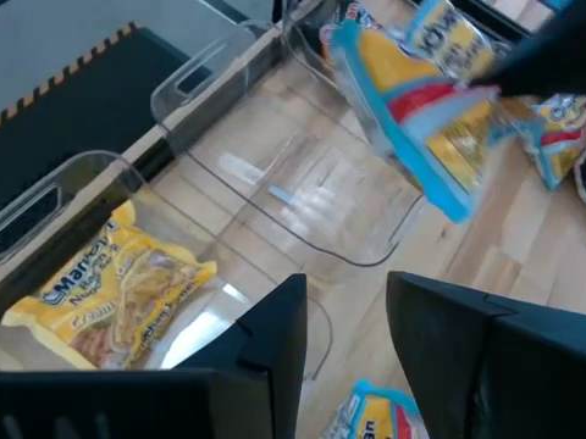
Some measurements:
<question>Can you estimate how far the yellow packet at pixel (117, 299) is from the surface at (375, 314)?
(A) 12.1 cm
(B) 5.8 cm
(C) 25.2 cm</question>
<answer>(C) 25.2 cm</answer>
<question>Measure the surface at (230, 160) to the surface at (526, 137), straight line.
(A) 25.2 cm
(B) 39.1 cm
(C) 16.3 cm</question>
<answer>(B) 39.1 cm</answer>
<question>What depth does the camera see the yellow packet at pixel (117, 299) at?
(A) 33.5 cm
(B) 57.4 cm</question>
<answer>(A) 33.5 cm</answer>
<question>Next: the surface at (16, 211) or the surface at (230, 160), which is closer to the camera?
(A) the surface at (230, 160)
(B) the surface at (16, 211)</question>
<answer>(B) the surface at (16, 211)</answer>
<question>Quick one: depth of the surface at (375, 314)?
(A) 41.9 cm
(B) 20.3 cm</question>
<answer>(A) 41.9 cm</answer>
